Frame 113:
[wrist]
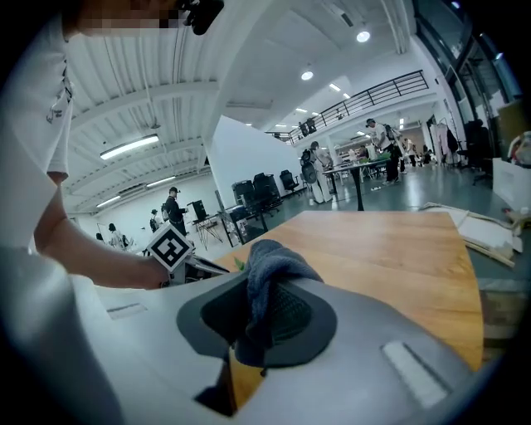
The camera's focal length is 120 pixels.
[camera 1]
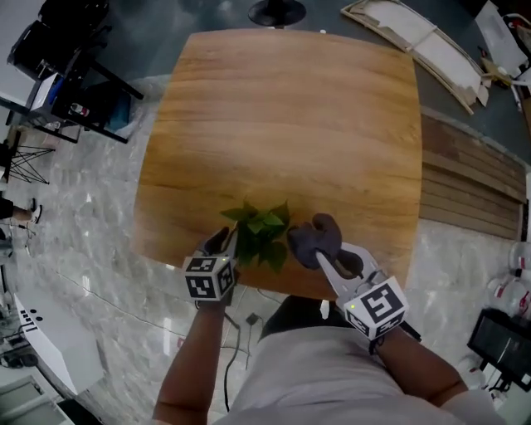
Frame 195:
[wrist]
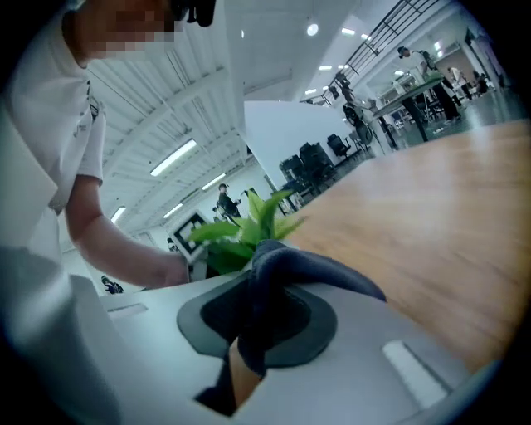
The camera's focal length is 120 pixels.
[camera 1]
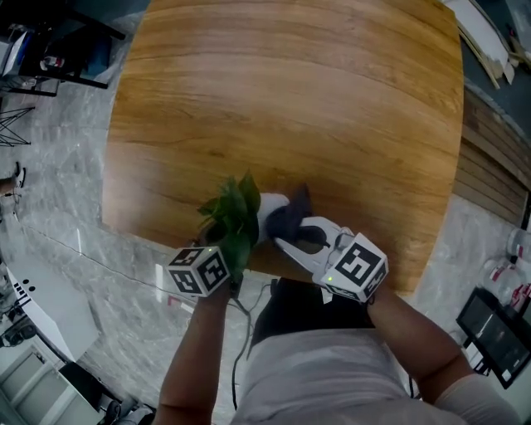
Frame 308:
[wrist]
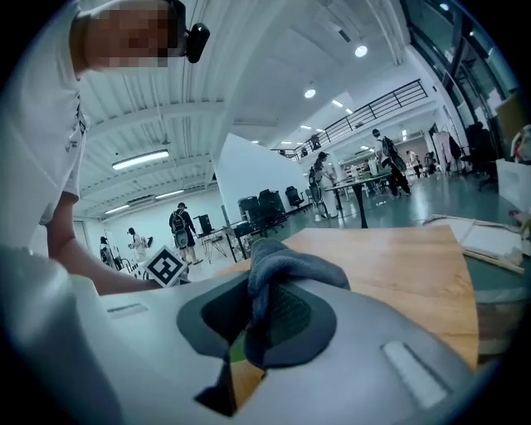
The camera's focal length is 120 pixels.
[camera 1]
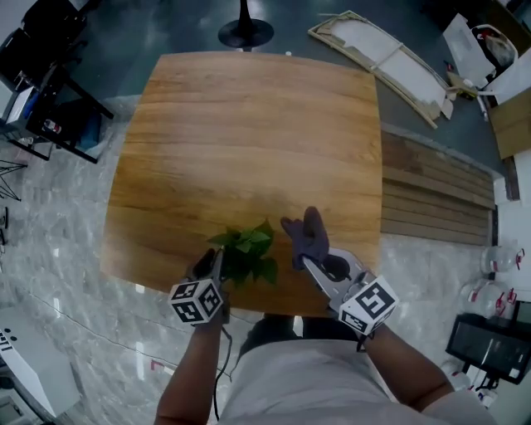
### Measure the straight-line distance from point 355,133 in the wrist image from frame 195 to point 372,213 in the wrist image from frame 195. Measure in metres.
I'd say 4.738 metres.

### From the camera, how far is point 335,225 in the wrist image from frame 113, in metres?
0.670 metres, roughly.

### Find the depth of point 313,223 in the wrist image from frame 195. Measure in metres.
0.441 metres, roughly.

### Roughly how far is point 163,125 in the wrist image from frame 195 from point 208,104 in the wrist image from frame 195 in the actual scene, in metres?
roughly 0.912 metres

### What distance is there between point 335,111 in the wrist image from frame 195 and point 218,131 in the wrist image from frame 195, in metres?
About 4.801 metres.

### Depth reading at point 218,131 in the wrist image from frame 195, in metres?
The camera is 2.944 metres from point 218,131 in the wrist image from frame 195.

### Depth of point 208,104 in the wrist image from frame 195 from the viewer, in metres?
Its depth is about 1.871 metres.

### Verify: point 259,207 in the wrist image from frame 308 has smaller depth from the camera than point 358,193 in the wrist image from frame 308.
Nope.

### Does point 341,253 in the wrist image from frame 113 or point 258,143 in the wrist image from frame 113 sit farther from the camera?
That's point 258,143 in the wrist image from frame 113.

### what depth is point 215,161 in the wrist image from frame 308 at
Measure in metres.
It's about 3.289 metres away.

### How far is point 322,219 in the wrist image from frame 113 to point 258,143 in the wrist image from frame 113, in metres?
~4.341 metres

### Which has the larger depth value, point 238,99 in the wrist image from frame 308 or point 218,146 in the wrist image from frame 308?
Probably point 218,146 in the wrist image from frame 308.

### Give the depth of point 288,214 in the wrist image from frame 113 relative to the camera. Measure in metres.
Maybe 2.901 metres.

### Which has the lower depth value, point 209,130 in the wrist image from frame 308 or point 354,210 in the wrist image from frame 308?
Point 209,130 in the wrist image from frame 308 is closer.

